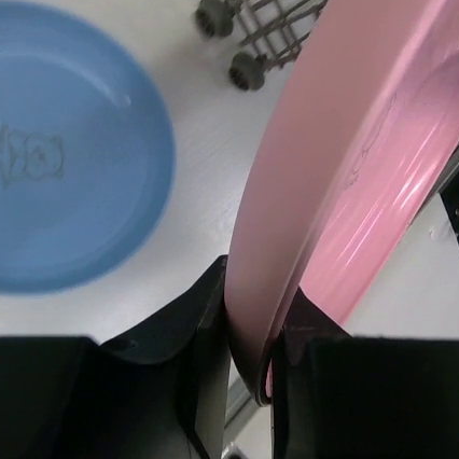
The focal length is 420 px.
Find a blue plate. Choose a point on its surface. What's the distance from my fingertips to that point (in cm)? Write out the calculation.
Where the fingertips would meet: pixel (249, 269), depth ≈ 14.9 cm
Blue plate: pixel (47, 139), depth ≈ 30.9 cm
Forward = object depth − fingertip depth = 30.9 − 14.9 = 16.0 cm
Right of the fingertips ≈ -15.5 cm
Down from the fingertips ≈ -7.7 cm
Distance = √(forward² + right² + down²) = √(16.0² + (-15.5)² + (-7.7)²) = 23.6 cm
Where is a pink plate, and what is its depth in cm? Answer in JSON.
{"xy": [409, 44], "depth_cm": 6.6}
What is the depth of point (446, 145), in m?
0.23
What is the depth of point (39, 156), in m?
0.31
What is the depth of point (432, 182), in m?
0.23
